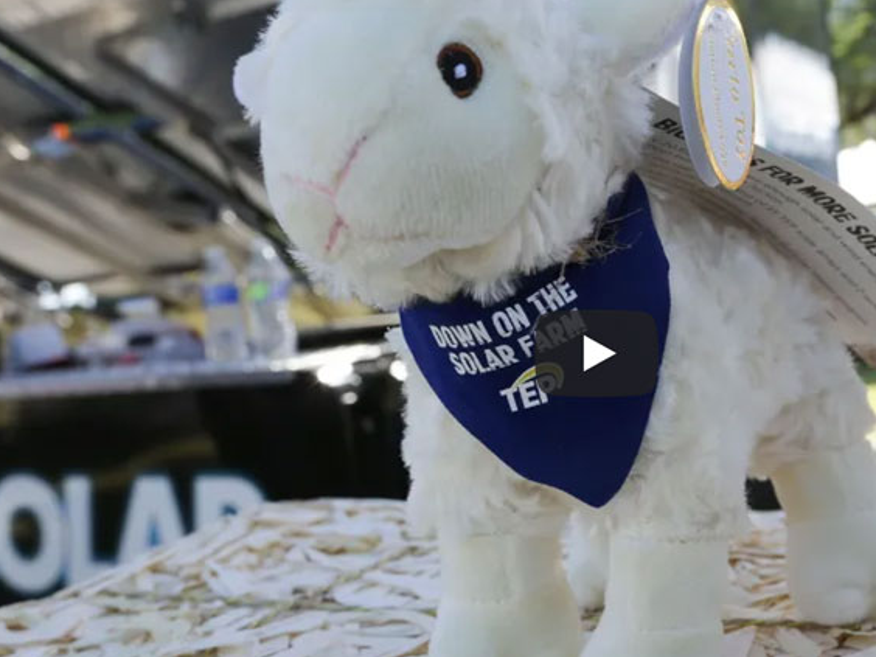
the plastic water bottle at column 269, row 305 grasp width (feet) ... 0.2
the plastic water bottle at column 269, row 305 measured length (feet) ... 0.6
